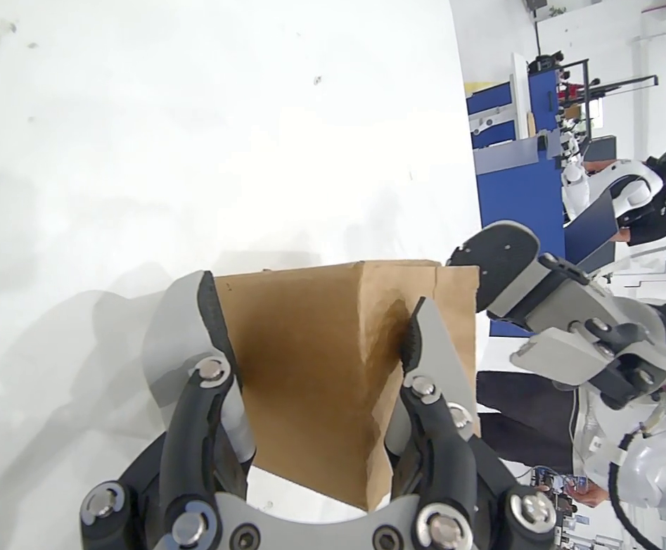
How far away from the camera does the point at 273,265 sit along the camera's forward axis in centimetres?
18.6

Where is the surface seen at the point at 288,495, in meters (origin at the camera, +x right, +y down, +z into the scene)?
(-0.026, 0.128, 0.183)

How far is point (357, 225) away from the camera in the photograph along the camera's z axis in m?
0.266

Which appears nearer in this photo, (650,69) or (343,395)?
(343,395)

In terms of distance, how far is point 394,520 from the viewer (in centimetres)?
5.7

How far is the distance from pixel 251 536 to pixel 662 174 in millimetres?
2731

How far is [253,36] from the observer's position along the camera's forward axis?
0.185 meters

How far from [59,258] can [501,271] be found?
20.9 centimetres

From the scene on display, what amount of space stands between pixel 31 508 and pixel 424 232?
0.376 m

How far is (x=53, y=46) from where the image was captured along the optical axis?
0.106 m

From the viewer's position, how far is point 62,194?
0.106 m

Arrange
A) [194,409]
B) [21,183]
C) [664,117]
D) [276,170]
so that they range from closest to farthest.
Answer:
[194,409]
[21,183]
[276,170]
[664,117]

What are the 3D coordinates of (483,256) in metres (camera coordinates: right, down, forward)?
(0.085, -0.010, 0.195)

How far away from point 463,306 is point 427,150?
0.298m

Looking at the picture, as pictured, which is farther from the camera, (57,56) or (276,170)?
(276,170)

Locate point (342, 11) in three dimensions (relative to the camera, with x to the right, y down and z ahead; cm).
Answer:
(0.7, -20.0, 26.6)

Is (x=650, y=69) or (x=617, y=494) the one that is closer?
(x=617, y=494)

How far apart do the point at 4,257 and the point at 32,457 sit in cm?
6.2

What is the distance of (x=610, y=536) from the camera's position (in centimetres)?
413.4

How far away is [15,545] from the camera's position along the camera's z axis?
0.269 ft

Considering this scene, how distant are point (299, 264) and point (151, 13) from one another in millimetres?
133

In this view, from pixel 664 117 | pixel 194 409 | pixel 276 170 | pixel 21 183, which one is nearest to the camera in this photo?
pixel 194 409

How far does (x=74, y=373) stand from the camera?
0.103 meters
